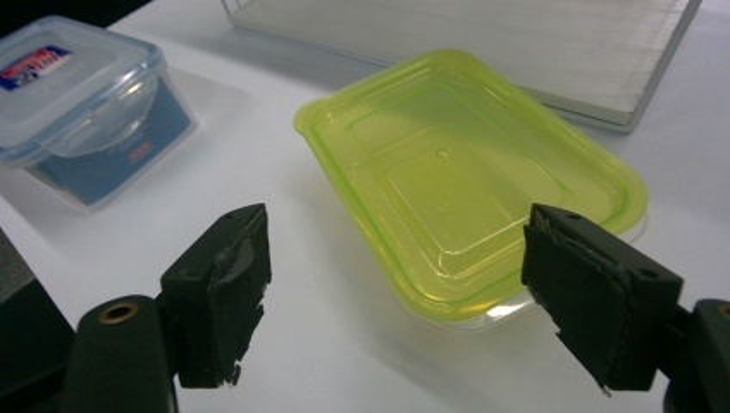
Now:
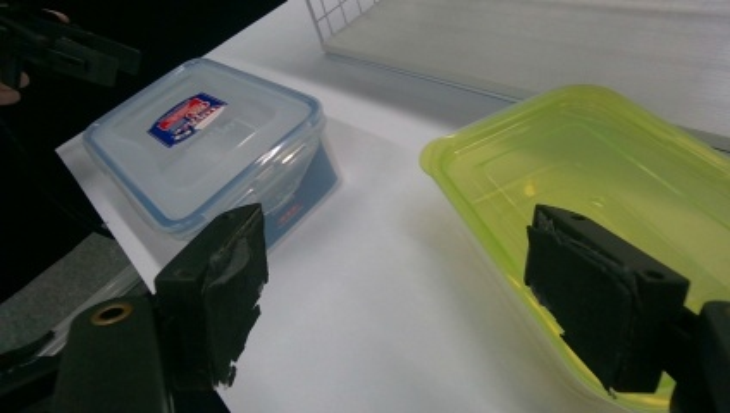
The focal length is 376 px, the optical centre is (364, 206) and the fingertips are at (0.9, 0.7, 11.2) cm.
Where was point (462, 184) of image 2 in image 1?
[331, 144]
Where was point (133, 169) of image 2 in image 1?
out of view
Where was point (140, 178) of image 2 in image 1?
out of view
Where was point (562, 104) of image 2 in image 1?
[427, 67]
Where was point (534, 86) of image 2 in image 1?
[408, 53]
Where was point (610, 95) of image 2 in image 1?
[468, 58]
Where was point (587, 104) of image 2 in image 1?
[449, 67]
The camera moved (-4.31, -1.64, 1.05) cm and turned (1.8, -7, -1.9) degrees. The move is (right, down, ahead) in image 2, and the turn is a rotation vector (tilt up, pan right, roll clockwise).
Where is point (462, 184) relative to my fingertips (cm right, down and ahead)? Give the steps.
In image 1: (331, 144)
Lens distortion: small
Corrected for the turn = (331, 144) rotated by (-1.8, 7, 1.9) degrees = (379, 156)
Disparity in x = 379 - 462 = -83 px
Pixels from centre = 379 - 364 = 15 px
Depth = (focal length * move right - pixels from centre * move ahead) / disparity = (376 * (-4.31) - 15 * 1.05) / (-83) = (-1620.56 - 15.75) / (-83) = -1636.31 / (-83) = 19.7 cm
Right of the camera = (x - centre x) * depth / focal length = (462 - 364) * 19.7 / 376 = 5.1 cm
Down from the camera = (y - centre y) * depth / focal length = (184 - 206) * 19.7 / 376 = -1.2 cm
Offset = (right, down, depth) - fingertips = (5.1, -1.2, 19.7) - (0.9, 0.7, 11.2) = (4.2, -1.9, 8.5) cm
Between the fingers? no
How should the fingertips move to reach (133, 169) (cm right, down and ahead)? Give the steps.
In image 1: out of view, so can't triangulate
Depth ≈ 24.4 cm
Right of the camera = (x - centre x) * depth / focal length = (133 - 364) * 24.4 / 376 = -15.0 cm
Down from the camera = (y - centre y) * depth / focal length = (169 - 206) * 24.4 / 376 = -2.4 cm
Offset = (right, down, depth) - fingertips = (-15.0, -2.4, 24.4) - (0.9, 0.7, 11.2) = (-15.9, -3.1, 13.2) cm
Between the fingers? no
